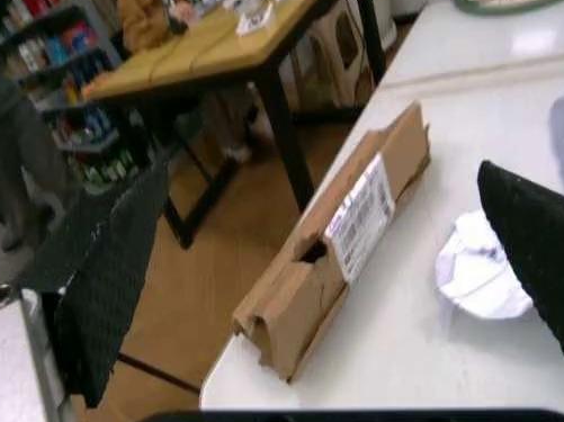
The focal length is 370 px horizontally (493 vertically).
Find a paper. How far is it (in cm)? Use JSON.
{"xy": [476, 270], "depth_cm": 25.1}
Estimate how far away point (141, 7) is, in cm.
178.5
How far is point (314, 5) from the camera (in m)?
1.197
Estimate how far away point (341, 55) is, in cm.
210.6
